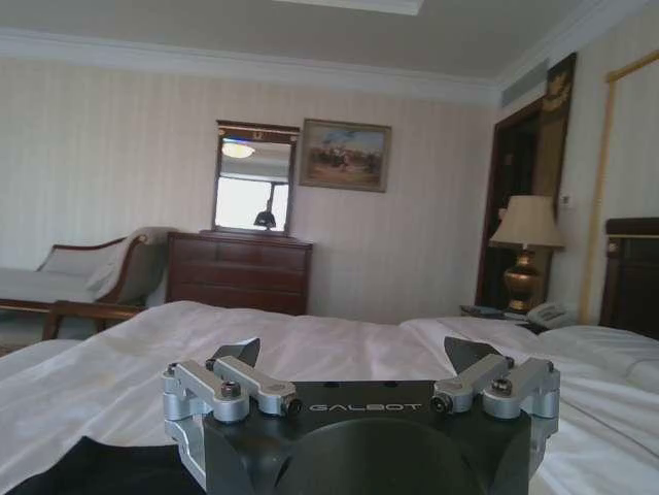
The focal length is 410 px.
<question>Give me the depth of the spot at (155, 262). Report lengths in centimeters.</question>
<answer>about 317 cm</answer>
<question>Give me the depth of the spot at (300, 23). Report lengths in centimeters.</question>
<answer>about 283 cm</answer>
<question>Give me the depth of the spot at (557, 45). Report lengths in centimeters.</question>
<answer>about 263 cm</answer>
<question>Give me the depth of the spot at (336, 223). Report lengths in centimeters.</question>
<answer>about 359 cm</answer>
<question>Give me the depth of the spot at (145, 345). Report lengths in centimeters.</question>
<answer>about 119 cm</answer>
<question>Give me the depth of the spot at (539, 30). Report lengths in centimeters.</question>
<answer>about 266 cm</answer>
